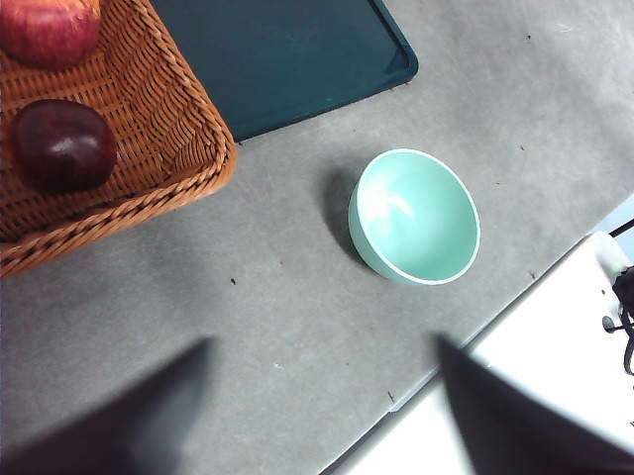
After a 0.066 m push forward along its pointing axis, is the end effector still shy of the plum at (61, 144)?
yes
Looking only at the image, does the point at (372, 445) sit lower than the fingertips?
yes
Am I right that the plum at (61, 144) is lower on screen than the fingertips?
no
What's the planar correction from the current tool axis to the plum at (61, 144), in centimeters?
15.4 to the left / 3.0 up
